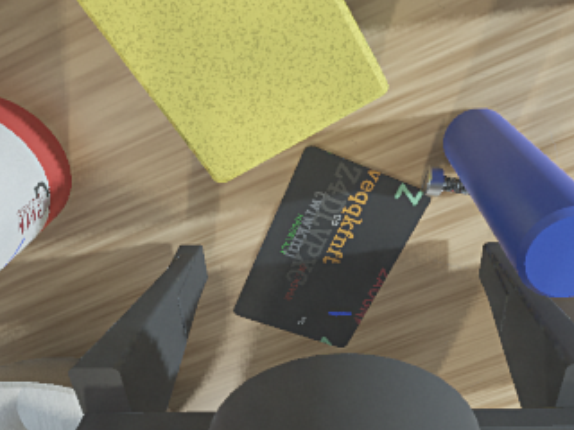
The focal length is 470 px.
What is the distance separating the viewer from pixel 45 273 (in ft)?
0.693

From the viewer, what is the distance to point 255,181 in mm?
184

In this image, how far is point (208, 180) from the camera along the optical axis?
0.185 meters

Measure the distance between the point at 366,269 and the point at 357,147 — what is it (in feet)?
0.179

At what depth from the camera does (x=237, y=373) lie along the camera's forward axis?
0.233 meters

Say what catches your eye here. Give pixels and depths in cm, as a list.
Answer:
- bolt (438, 181): 16.6 cm
- cylinder (533, 206): 10.2 cm
- card (329, 248): 19.5 cm

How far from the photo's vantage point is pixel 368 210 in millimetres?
185

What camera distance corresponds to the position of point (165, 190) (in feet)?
0.618

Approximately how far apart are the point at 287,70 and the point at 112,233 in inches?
4.25

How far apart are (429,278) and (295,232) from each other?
0.062 m

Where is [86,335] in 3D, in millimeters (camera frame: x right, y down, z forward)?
(-87, 52, 227)

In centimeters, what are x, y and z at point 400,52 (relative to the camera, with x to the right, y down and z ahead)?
(3.9, -5.6, 15.5)

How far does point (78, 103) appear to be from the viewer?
174 millimetres

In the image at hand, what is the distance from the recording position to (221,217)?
7.57 inches
